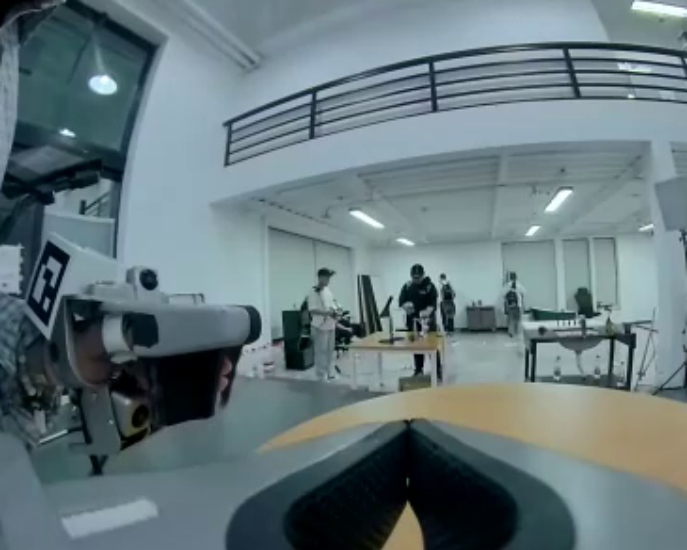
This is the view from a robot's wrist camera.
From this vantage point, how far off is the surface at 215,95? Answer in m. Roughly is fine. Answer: 3.5
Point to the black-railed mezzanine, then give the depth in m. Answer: 456,81, 2.3 meters
